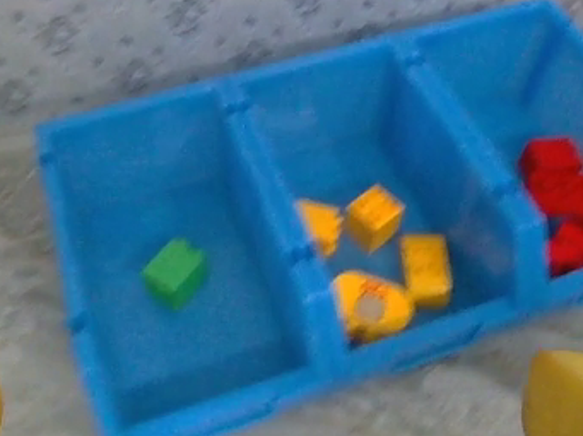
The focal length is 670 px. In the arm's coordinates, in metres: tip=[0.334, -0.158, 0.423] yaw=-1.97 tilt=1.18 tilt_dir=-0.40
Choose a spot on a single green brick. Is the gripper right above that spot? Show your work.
Single green brick: pixel (175, 272)
Going straight down, the gripper lands: below the picture
Gap right in the picture ~ -0.061 m
Gap up in the picture ~ 0.233 m
Picture right, in the arm's axes = (cos(yaw), sin(yaw)) = (cos(-1.97), sin(-1.97)) = (-0.389, -0.921)
Picture up, in the arm's axes = (-sin(yaw), cos(yaw)) = (0.921, -0.389)
Move = gap right * picture right + gap up * picture up = -0.061 * (-0.389, -0.921) + 0.233 * (0.921, -0.389) = (0.238, -0.034) m
Goal = tip + move = (0.334, -0.158) + (0.238, -0.034) = (0.572, -0.192) m
Length of the move = sqrt(0.238**2 + (-0.034)**2) = 0.240 m
Lined up (within 0.02 m)? 0.240 >= 0.02, so no
